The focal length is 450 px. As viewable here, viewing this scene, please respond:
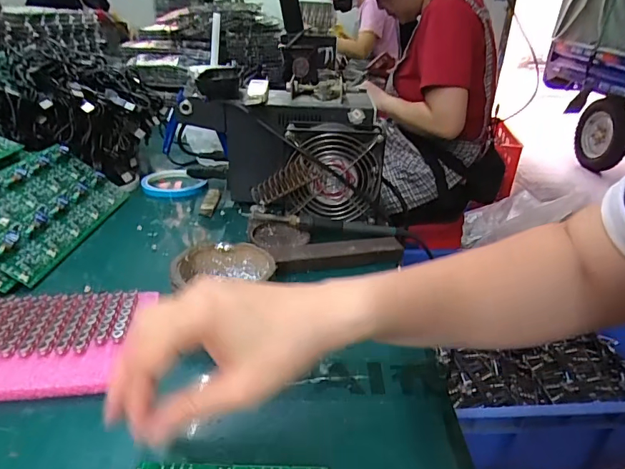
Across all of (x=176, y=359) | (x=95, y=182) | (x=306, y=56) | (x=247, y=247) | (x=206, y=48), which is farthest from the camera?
(x=306, y=56)

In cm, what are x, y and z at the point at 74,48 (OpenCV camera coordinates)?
(-53.9, -42.0, 103.6)

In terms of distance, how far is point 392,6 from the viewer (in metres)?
1.112

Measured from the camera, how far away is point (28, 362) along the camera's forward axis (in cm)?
32.8

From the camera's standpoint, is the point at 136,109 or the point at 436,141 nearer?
the point at 136,109

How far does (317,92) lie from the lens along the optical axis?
0.575 metres

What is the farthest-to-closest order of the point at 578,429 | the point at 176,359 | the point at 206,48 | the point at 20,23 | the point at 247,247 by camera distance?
the point at 206,48 → the point at 20,23 → the point at 578,429 → the point at 247,247 → the point at 176,359

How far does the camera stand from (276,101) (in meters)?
0.567

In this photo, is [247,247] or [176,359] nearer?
[176,359]

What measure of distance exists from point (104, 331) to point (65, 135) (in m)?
0.368

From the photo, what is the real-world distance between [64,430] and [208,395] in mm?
119

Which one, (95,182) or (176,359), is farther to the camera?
(95,182)

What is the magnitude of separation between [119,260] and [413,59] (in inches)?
36.19

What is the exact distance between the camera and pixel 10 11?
34.31 inches

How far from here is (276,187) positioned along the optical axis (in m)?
0.538

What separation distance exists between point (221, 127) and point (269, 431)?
386 mm

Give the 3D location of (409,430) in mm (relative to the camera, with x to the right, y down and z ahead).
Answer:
(66, 133, 304)

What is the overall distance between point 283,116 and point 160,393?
0.389m

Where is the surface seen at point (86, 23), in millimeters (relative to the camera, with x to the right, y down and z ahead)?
(-519, -487, 1055)

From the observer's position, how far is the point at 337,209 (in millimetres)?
565

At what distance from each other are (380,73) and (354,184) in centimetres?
81.6

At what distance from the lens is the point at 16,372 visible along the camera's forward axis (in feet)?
1.045

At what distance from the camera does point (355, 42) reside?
1.901 metres
